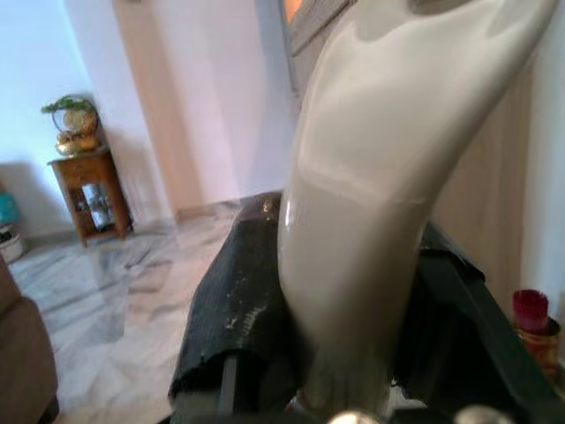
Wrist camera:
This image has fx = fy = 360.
Input: What's the range from the camera to pixel [550, 162]? Tell me briefly.
Output: I'd say 37.0 in.
Input: Checking: how far is pixel [454, 98] from pixel [408, 142]? Tell me briefly.
Output: Just about 0.5 in.
Input: Can you measure pixel [454, 24] to pixel [473, 92]? Tell me briefly.
Output: I'd say 0.6 in.
Input: Measure the straight-line distance from pixel [422, 105] to pixel [457, 41]. Tell me briefly.
Output: Estimated: 0.5 in.
Input: distance camera pixel [457, 41]
Tell me briefly.
Output: Somewhere near 2.9 in.
Input: For this image, determine the depth of pixel [473, 92]. Tell me briefly.
Output: Looks like 3.0 in.
Input: Estimate depth: pixel [454, 98]. Tell me briefly.
Output: It's roughly 3.0 in from the lens.
Input: Where along the depth axis is pixel [454, 24], counting from the camera? Tell me briefly.
Output: 2.9 in, roughly.
